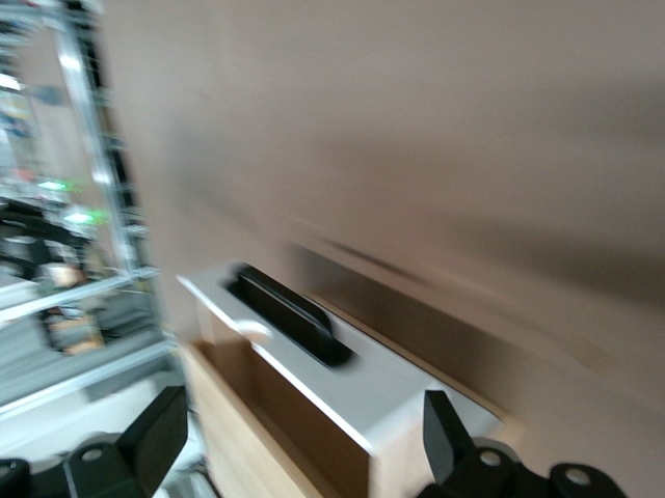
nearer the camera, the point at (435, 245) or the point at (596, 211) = point at (596, 211)
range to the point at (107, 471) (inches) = 3.9
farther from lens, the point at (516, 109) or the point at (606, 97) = point at (516, 109)
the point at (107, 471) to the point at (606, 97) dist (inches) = 12.9
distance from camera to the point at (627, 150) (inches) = 10.3
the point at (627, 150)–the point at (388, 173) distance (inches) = 8.7
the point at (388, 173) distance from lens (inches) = 17.2
